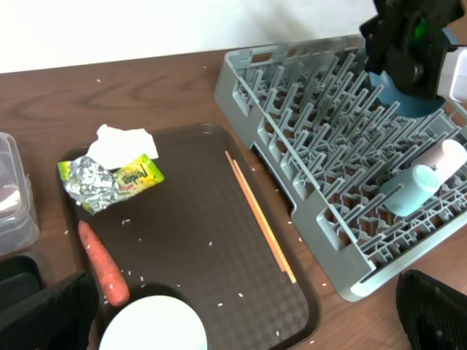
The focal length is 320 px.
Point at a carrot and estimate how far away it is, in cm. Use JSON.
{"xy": [113, 283], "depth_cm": 40.2}
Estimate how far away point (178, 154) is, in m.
0.57
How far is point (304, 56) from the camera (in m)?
0.71
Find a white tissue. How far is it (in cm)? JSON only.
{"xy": [122, 145], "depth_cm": 51.7}
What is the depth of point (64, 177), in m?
0.44
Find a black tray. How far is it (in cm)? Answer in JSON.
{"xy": [191, 212], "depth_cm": 51.3}
